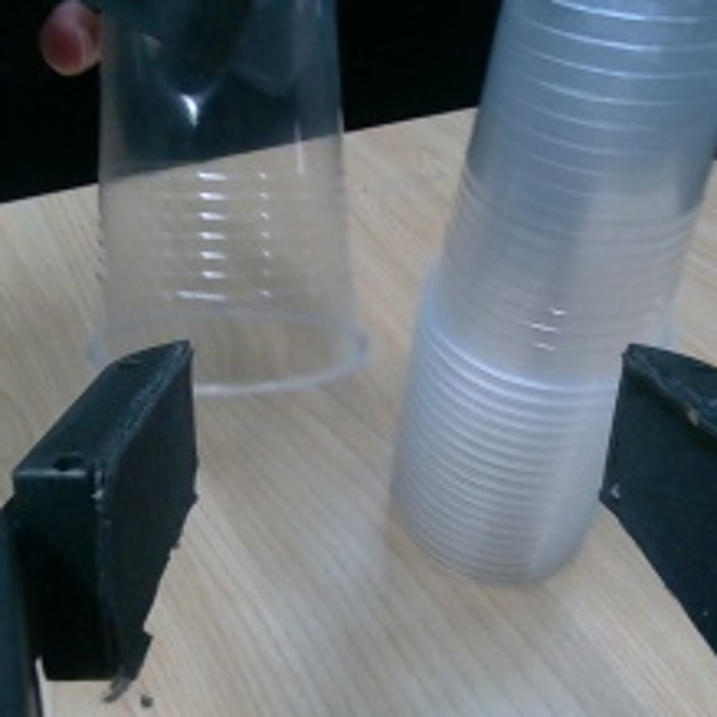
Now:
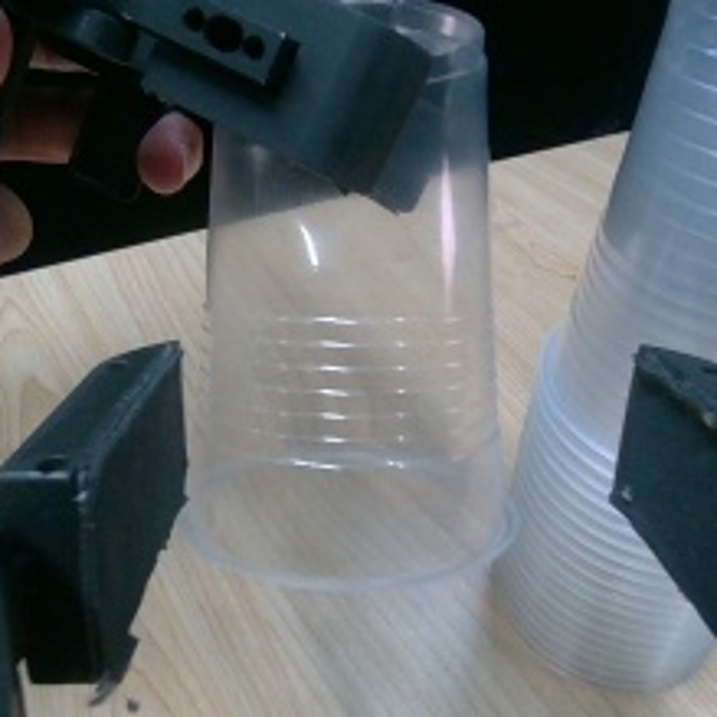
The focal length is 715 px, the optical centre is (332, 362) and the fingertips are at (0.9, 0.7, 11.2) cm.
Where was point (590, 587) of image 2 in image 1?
[471, 489]
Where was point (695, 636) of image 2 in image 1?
[561, 531]
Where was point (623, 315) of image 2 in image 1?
[486, 237]
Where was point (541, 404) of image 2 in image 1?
[426, 326]
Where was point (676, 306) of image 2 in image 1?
[528, 225]
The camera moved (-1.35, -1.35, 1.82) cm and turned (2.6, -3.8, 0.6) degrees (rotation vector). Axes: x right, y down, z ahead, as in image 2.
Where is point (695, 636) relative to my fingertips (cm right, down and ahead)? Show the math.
Match in image 1: (561, 531)
Lens distortion: small
With the camera's turn undone = (561, 531) rotated by (-2.6, 3.8, -0.6) degrees = (620, 567)
Parallax in x = 620 - 695 = -75 px
Pixels from centre = 620 - 332 = 288 px
Depth = (focal length * move right - pixels from centre * move ahead) / parallax = (715 * (-1.35) - 288 * 1.82) / (-75) = (-965.25 - 524.16) / (-75) = -1489.41 / (-75) = 19.9 cm
Right of the camera = (x - centre x) * depth / focal length = (695 - 332) * 19.9 / 715 = 10.1 cm
Down from the camera = (y - centre y) * depth / focal length = (636 - 362) * 19.9 / 715 = 7.6 cm
Offset = (right, down, depth) - fingertips = (10.1, 7.6, 19.9) - (0.9, 0.7, 11.2) = (9.2, 6.9, 8.7) cm
Between the fingers? no
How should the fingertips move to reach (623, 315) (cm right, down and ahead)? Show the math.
Match in image 1: (486, 237)
Lens distortion: small
With the camera's turn undone = (486, 237) rotated by (-2.6, 3.8, -0.6) degrees = (534, 267)
Parallax in x = 534 - 623 = -89 px
Pixels from centre = 534 - 332 = 202 px
Depth = (focal length * move right - pixels from centre * move ahead) / parallax = (715 * (-1.35) - 202 * 1.82) / (-89) = (-965.25 - 367.64) / (-89) = -1332.89 / (-89) = 15.0 cm
Right of the camera = (x - centre x) * depth / focal length = (623 - 332) * 15.0 / 715 = 6.1 cm
Down from the camera = (y - centre y) * depth / focal length = (315 - 362) * 15.0 / 715 = -1.0 cm
Offset = (right, down, depth) - fingertips = (6.1, -1.0, 15.0) - (0.9, 0.7, 11.2) = (5.2, -1.7, 3.8) cm
Between the fingers? no
